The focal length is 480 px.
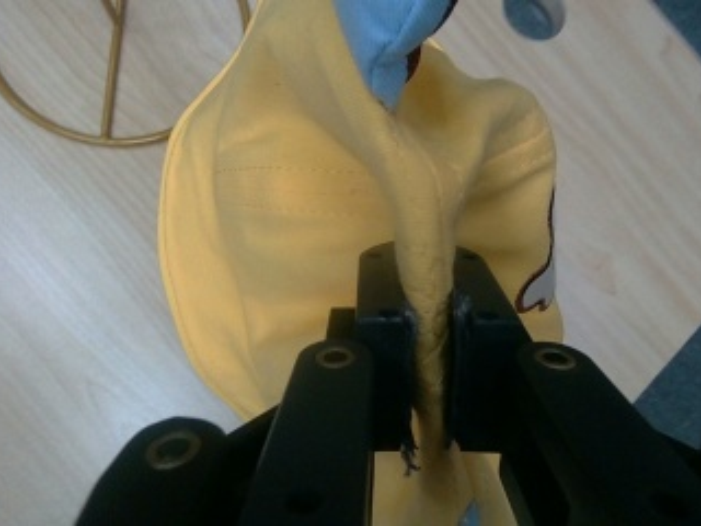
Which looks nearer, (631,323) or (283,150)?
(283,150)

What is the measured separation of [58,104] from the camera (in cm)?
29.2

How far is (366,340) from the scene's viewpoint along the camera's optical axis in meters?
0.081

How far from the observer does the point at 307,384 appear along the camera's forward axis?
6.8 centimetres

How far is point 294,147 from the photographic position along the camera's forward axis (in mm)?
136

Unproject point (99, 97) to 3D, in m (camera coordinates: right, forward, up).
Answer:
(-0.153, 0.295, 0.101)

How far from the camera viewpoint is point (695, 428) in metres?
0.997

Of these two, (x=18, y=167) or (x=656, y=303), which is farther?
(x=656, y=303)

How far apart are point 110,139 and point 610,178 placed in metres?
0.335

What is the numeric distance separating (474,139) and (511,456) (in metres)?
0.070

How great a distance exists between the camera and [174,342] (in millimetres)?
284

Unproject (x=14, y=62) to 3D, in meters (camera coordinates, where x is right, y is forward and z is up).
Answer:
(-0.202, 0.292, 0.121)

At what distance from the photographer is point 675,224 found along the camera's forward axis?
0.336 meters

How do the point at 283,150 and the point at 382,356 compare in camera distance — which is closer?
the point at 382,356

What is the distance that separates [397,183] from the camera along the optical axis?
89 millimetres

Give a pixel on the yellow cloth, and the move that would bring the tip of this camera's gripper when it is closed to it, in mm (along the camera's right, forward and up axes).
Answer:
(345, 187), offset (-15, 17, 29)

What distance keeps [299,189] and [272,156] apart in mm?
14

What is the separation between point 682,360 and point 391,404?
1.182 meters
